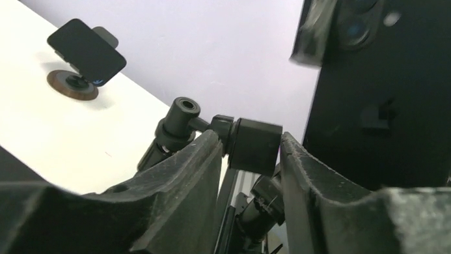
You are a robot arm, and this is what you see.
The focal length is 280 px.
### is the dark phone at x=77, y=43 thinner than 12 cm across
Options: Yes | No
Yes

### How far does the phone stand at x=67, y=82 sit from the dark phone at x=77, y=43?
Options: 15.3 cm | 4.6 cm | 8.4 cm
8.4 cm

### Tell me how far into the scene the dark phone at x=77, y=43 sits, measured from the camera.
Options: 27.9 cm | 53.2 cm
53.2 cm

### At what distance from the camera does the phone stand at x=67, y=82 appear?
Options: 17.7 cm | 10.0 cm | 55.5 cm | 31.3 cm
55.5 cm

